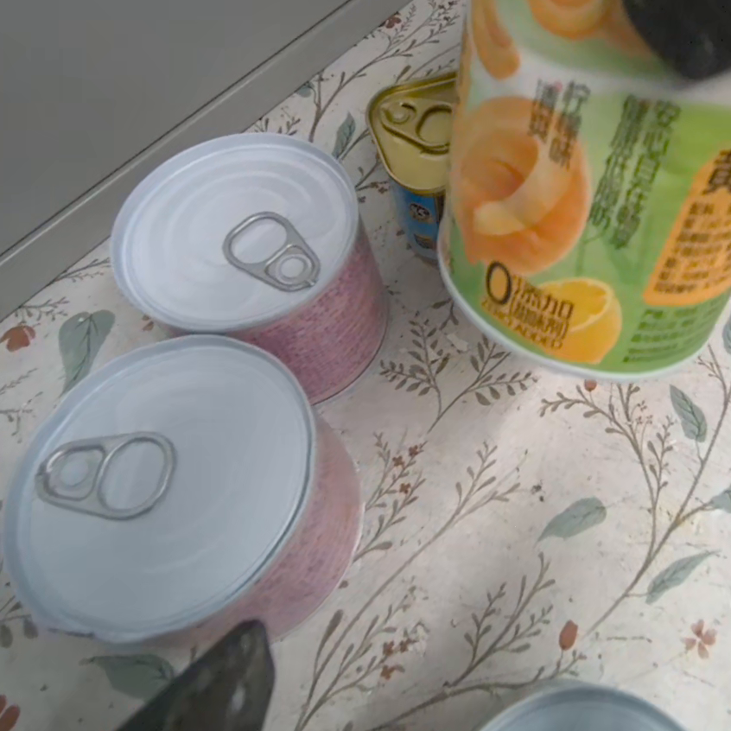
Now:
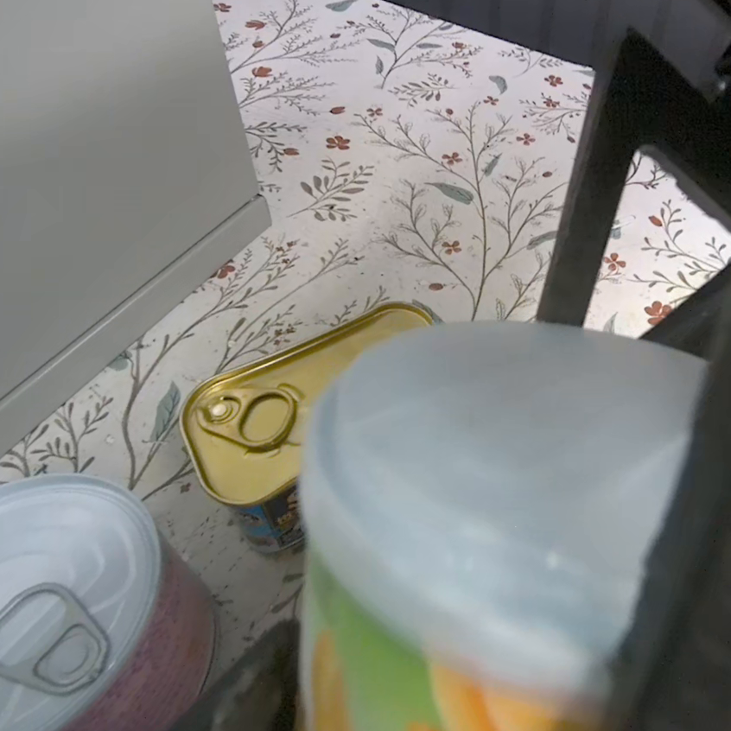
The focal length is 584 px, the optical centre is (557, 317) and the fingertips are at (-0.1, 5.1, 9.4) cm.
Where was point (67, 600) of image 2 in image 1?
[288, 229]
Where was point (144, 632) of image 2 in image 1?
[345, 265]
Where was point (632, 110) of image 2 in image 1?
out of view
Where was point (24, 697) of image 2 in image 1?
[258, 286]
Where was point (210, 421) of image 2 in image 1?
[392, 122]
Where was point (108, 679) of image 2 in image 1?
[319, 290]
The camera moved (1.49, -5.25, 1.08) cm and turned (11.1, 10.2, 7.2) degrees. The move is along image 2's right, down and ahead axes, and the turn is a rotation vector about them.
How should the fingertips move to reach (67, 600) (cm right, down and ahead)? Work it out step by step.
Same point in image 1: (288, 229)
Lens distortion: small, but non-square pixels can throw off triangulation
Depth ≈ 16.2 cm
Right of the camera ≈ -13.7 cm
Down from the camera ≈ 7.4 cm
Offset = (right, down, depth) - fingertips = (-13.7, 7.4, 16.2) - (-0.1, 5.1, 9.4) = (-13.6, 2.3, 6.8) cm
Would closing now pinch that exact spot? no
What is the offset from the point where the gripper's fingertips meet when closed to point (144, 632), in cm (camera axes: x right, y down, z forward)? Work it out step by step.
Same point in image 1: (345, 265)
Lens distortion: small, but non-square pixels can throw off triangulation
Depth ≈ 16.2 cm
Right of the camera ≈ -11.5 cm
Down from the camera ≈ 8.2 cm
Offset = (right, down, depth) - fingertips = (-11.5, 8.2, 16.2) - (-0.1, 5.1, 9.4) = (-11.4, 3.1, 6.8) cm
Would closing now pinch that exact spot? no
